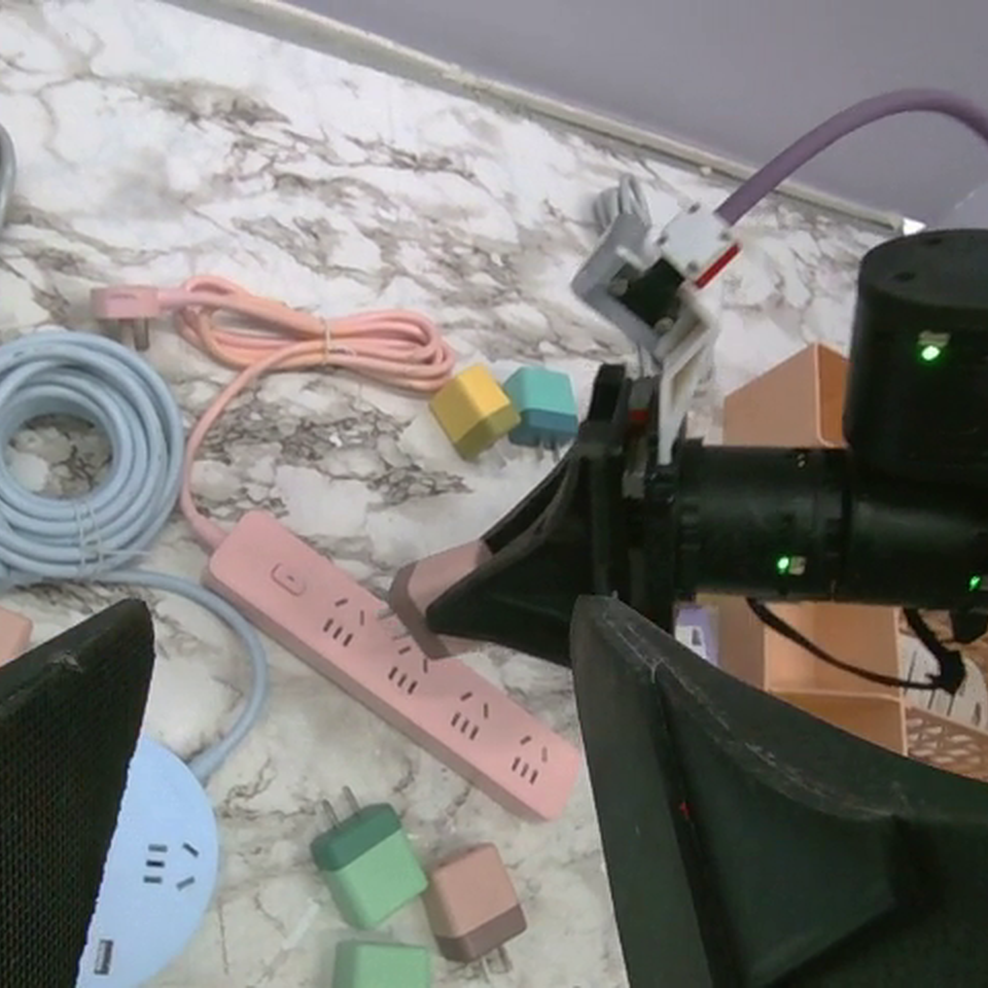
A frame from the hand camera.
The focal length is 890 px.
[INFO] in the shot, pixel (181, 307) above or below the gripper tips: above
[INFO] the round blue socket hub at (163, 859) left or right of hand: left
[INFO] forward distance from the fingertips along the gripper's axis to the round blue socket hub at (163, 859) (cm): 4.8
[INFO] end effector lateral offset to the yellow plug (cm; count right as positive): 5.0
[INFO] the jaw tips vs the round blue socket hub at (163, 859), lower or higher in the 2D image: higher
